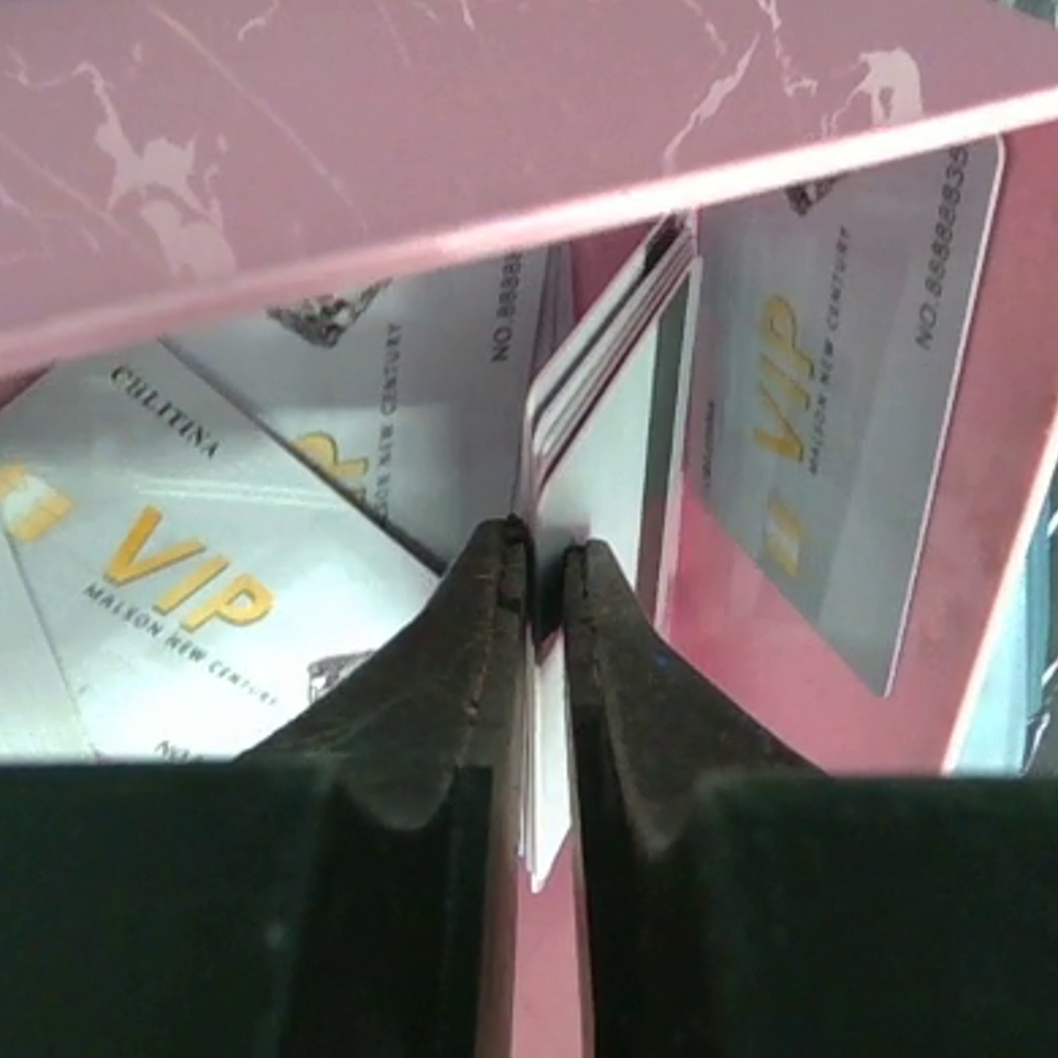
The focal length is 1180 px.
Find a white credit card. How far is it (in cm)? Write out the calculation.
Location: (221, 584)
Edge pixels: (55, 645), (284, 448)
Apparent span = sqrt((284 - 55)**2 + (645 - 448)**2) = 302 px
Physical span ~ 4.2 cm
Distance = focal length * physical span / apparent span = 1180 * 4.2 / 302 = 16.4 cm
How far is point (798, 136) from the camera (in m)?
0.094
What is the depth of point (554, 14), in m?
0.117
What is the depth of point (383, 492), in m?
0.172
